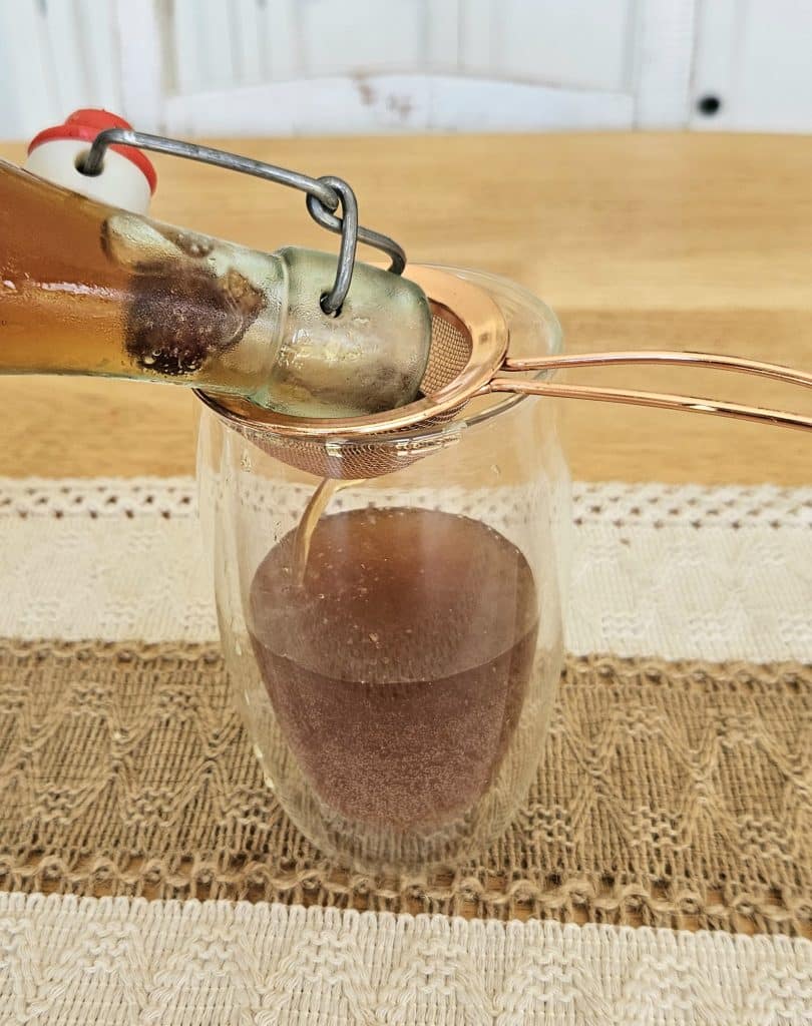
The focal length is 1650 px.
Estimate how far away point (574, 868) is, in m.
0.38
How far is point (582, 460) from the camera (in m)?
0.53
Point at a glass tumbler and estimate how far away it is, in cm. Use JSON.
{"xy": [399, 620], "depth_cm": 35.9}
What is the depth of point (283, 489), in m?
0.36
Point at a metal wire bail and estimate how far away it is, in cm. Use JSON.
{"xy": [313, 189], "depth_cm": 31.9}
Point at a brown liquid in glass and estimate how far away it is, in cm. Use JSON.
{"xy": [397, 659], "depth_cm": 35.7}
